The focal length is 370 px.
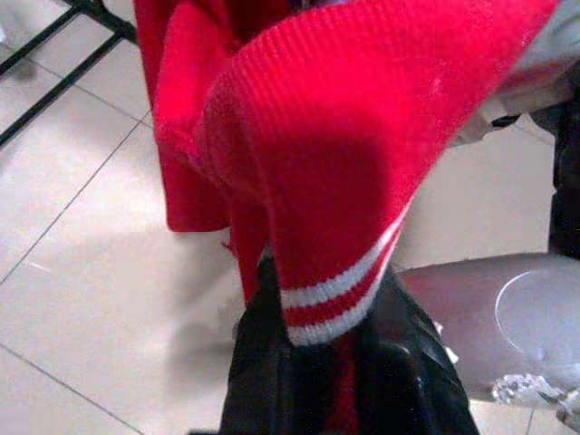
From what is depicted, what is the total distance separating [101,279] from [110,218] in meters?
0.135

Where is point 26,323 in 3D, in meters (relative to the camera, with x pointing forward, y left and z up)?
(0.710, 0.527, -0.205)

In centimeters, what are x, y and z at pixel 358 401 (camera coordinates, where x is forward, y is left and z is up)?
(6.1, -1.1, -3.1)

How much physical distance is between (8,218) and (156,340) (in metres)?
0.410

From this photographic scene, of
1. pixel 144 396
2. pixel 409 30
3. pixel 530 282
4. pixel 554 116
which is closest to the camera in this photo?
pixel 409 30

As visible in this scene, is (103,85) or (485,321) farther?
(103,85)

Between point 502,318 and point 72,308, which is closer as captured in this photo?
point 502,318

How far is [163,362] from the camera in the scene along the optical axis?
28.85 inches

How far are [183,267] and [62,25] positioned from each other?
0.714m

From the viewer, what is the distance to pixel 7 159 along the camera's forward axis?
80.6 centimetres

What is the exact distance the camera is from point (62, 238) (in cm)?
77.3

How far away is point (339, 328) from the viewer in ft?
0.199

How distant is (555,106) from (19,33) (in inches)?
45.38

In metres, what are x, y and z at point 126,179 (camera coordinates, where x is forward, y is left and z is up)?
(0.840, 0.389, 0.089)

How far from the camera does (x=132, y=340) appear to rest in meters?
0.735

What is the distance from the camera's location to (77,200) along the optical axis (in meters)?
0.805

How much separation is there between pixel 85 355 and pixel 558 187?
2.642ft

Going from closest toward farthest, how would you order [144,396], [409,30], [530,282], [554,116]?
[409,30]
[530,282]
[554,116]
[144,396]

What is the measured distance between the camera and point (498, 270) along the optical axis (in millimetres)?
229

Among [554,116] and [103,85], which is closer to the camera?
[554,116]

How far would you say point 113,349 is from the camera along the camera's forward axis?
2.374 ft

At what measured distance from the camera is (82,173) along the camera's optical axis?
826 millimetres

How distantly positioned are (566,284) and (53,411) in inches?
32.77
